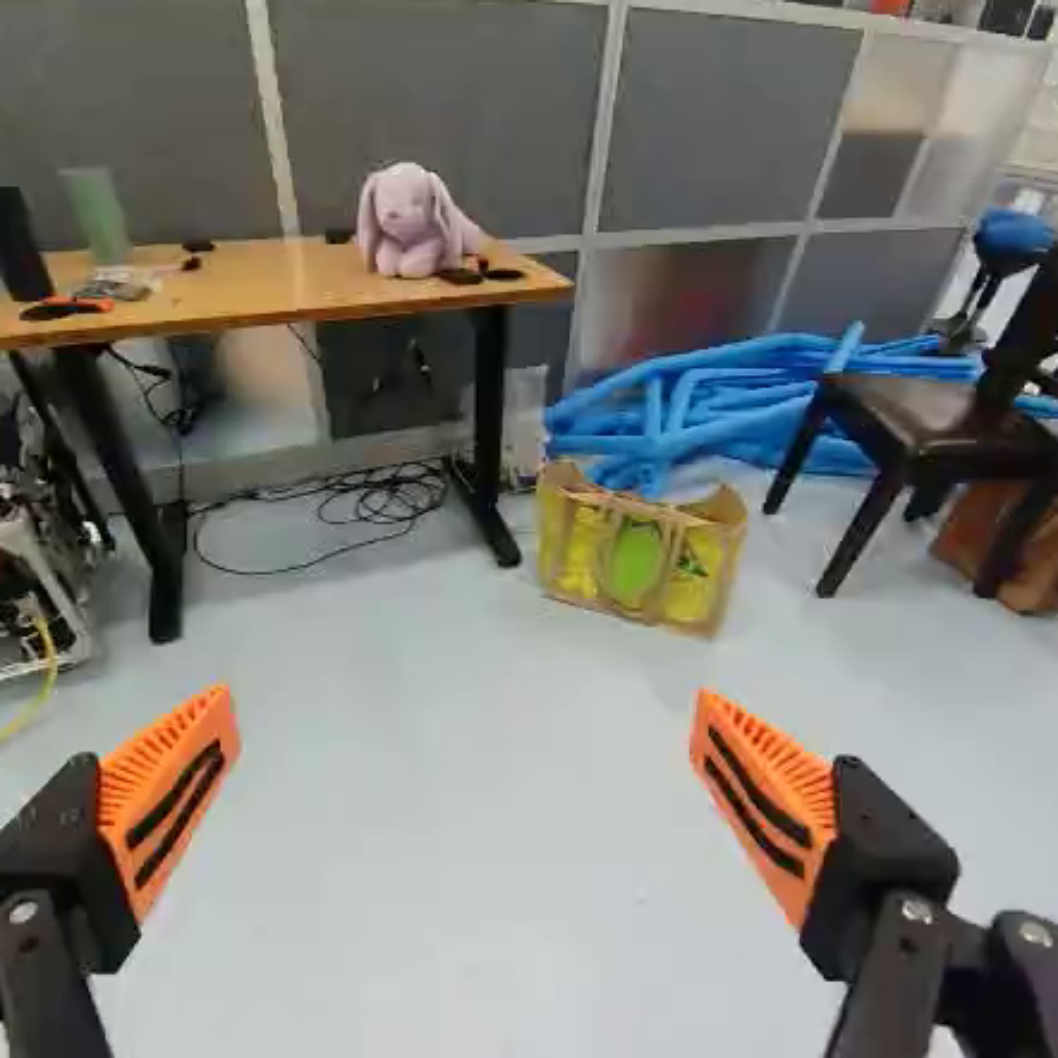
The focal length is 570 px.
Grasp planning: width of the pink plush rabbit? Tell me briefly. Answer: Something like 0.21 m.
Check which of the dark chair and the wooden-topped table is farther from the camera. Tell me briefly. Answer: It would be the dark chair.
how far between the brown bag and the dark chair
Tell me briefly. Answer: Around 0.50 m, point to point.
